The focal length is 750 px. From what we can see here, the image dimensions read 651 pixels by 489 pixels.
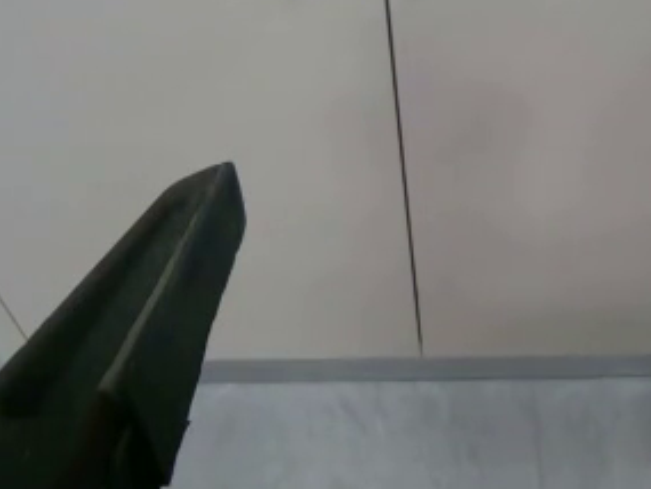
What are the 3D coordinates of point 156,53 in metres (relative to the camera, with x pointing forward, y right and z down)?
(0.474, -0.099, -0.116)

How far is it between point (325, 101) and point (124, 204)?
19.1cm

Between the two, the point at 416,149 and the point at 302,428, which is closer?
the point at 416,149

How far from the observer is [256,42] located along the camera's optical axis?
45.6cm

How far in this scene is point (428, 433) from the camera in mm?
736

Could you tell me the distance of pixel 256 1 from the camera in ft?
1.434

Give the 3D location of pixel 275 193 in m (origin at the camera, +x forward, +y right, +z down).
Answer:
(0.552, -0.033, -0.037)

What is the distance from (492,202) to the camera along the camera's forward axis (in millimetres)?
519

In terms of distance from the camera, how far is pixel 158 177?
557mm

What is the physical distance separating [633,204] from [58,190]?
1.361ft

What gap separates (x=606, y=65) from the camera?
42.5 centimetres

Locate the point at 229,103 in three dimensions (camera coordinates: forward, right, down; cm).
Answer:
(49.4, -5.8, -9.0)

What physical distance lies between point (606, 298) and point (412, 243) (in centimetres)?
17.4

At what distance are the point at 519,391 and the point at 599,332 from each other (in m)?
0.139

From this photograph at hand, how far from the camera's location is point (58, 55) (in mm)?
489

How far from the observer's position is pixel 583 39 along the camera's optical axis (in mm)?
417

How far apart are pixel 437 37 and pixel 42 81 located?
25.3 cm

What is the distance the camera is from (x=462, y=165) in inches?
19.58

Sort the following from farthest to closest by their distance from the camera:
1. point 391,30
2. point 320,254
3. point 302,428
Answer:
point 302,428, point 320,254, point 391,30

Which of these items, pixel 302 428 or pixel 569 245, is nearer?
pixel 569 245

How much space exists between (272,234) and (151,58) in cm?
16.6

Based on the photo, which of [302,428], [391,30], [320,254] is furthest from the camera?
[302,428]
